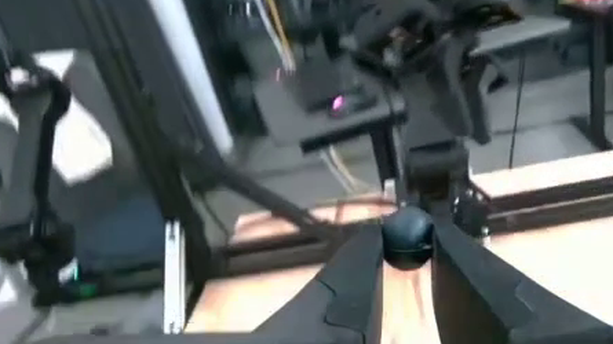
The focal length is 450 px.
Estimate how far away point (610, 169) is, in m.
0.713
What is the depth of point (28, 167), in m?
0.665
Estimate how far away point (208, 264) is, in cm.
66.8
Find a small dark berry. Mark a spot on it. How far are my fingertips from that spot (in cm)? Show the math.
Where the fingertips would meet: at (412, 240), depth: about 10.9 cm
Small dark berry: at (405, 235), depth: about 10.2 cm
Forward = object depth - fingertip depth = 10.2 - 10.9 = -0.7 cm
Right of the fingertips: about -0.2 cm
Down from the fingertips: about -0.2 cm
Distance = sqrt(forward^2 + right^2 + down^2) = sqrt((-0.7)^2 + (-0.2)^2 + (-0.2)^2) = 0.8 cm
